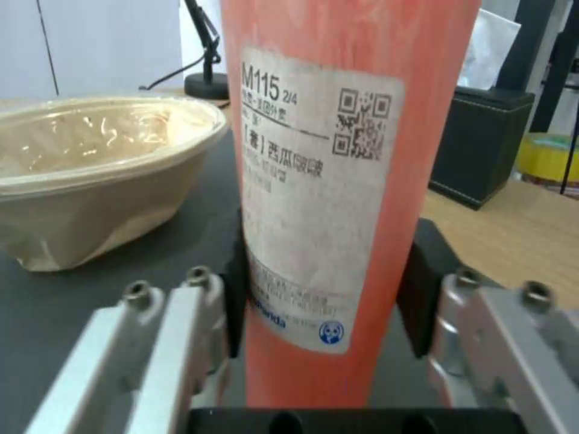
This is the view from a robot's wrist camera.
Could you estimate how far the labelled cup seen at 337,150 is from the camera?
2.7 in
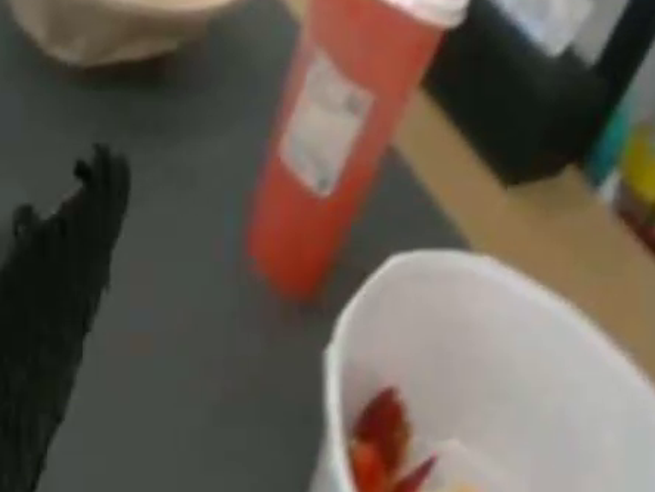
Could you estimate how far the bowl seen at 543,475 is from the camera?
17.0 in
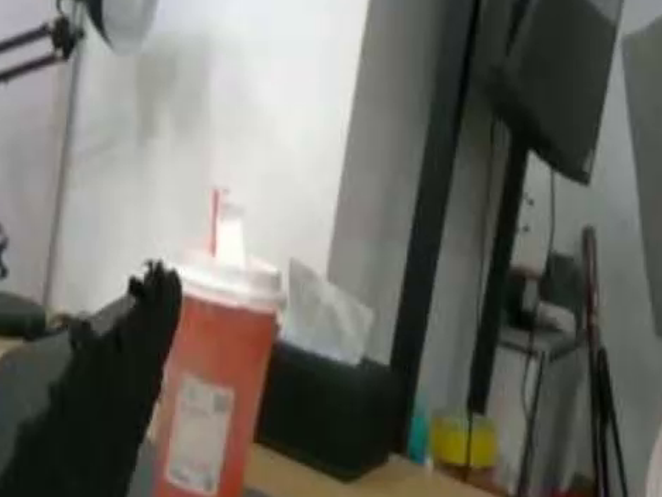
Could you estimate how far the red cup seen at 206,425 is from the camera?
18.9 in
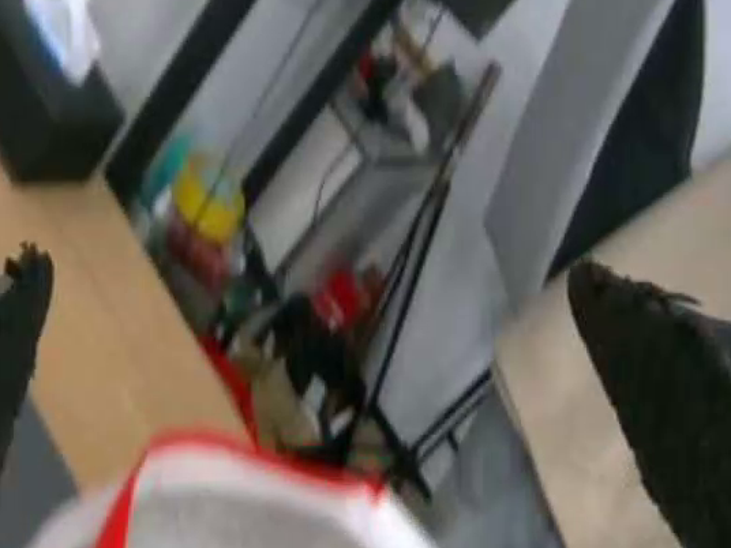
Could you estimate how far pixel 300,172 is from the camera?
72.0 in
